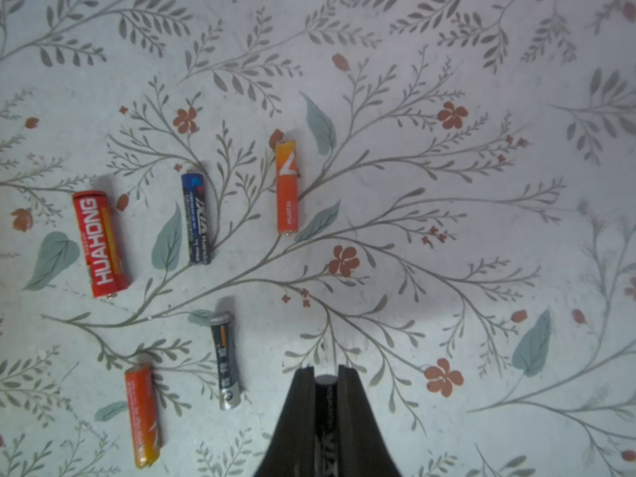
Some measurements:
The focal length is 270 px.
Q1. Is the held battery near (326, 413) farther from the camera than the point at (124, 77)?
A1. No

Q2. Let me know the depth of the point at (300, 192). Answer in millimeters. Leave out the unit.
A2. 139

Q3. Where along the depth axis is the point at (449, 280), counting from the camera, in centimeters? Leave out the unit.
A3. 13.7

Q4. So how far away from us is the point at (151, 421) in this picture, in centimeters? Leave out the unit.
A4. 13.6

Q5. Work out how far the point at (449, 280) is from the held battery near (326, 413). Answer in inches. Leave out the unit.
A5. 3.7

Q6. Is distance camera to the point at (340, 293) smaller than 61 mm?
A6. No

